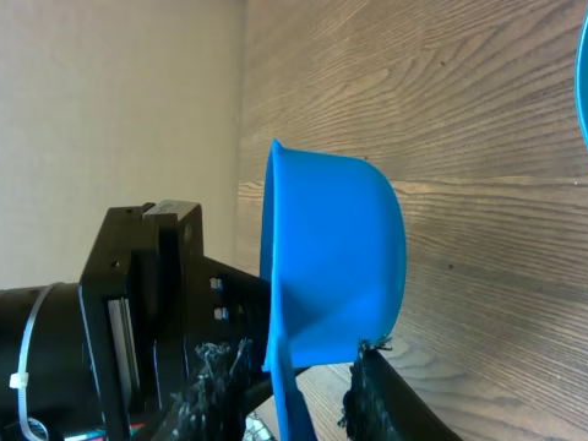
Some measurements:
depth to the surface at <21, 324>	12.9 cm
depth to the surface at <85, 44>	67.4 cm
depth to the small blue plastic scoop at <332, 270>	12.2 cm
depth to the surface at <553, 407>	26.4 cm
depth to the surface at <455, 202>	33.9 cm
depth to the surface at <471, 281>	32.4 cm
